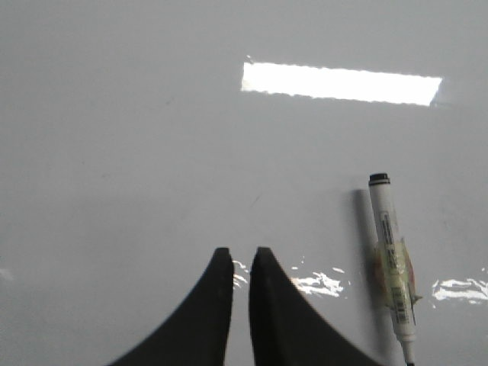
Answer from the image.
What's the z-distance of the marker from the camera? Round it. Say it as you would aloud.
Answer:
ten inches
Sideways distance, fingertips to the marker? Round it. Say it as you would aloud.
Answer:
right four inches
